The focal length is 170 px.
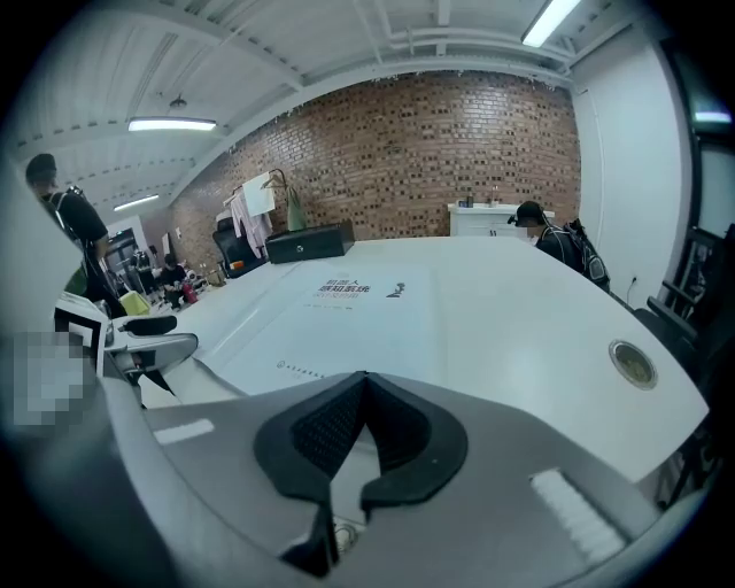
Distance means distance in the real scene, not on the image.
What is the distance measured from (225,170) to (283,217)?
63.13 inches

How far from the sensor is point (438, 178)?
1.657 m

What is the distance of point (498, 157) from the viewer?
1346mm

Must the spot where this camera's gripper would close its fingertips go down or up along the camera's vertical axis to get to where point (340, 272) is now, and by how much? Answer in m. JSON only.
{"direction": "up", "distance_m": 0.079}

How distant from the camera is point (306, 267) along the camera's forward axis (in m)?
0.407

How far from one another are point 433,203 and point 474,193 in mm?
490

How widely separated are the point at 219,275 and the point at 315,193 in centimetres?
246.2

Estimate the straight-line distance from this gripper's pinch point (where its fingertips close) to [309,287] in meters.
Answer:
0.210

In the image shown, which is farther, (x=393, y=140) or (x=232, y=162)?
(x=232, y=162)

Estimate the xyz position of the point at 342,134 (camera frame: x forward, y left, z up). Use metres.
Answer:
(1.666, 0.301, 1.812)

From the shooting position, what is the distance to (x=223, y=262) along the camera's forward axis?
1.885 m

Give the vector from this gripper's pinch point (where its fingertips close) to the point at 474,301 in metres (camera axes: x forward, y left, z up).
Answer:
(0.083, -0.136, 0.034)

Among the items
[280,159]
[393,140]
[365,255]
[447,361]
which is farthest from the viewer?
[280,159]

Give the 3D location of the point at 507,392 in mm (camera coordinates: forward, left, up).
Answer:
(88, -95, -73)

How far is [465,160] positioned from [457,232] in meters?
0.878

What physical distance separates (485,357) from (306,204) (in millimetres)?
2593

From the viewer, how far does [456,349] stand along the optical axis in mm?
133

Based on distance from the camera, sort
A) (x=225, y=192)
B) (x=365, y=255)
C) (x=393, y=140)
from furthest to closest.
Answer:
1. (x=225, y=192)
2. (x=393, y=140)
3. (x=365, y=255)

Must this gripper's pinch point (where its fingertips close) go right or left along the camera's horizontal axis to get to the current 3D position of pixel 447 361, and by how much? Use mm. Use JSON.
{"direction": "right", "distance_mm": 70}

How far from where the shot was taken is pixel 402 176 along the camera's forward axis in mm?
1751

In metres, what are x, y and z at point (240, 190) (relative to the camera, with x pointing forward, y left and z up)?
(1.883, 1.759, 1.328)

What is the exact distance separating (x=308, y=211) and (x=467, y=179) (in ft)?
6.758

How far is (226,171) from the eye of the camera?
2.212 metres

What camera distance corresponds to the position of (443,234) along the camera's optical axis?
6.320ft

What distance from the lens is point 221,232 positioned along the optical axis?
1.850m

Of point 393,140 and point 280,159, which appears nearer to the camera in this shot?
point 393,140

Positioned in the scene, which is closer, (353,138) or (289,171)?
(353,138)
